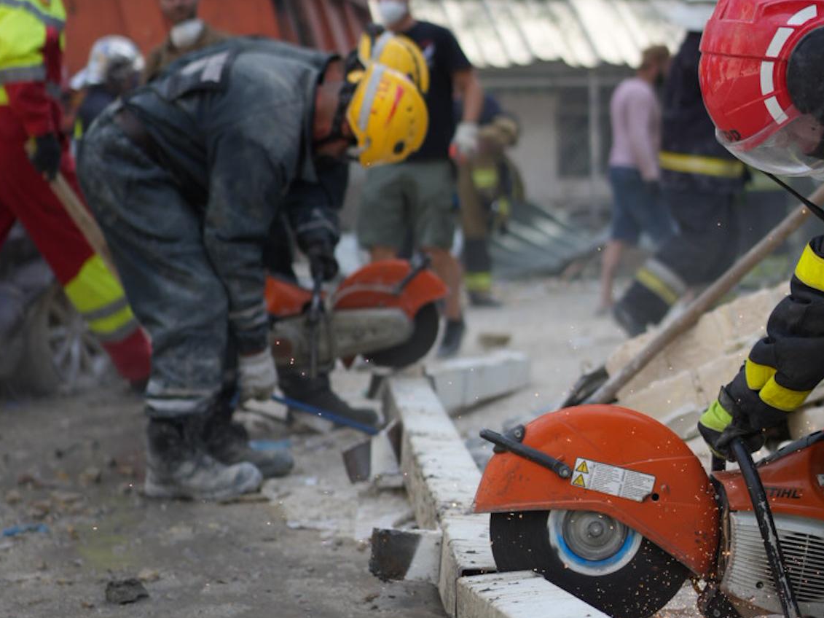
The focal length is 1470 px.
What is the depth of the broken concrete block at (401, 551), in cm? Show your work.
Edges: (369, 555), (441, 555)
Actual span ≈ 19.2 cm
Apparent span = 441 - 369 = 72 px
Distance from the camera = focal length × actual span / apparent span = 1470 × 19.2 / 72 = 392.0 cm
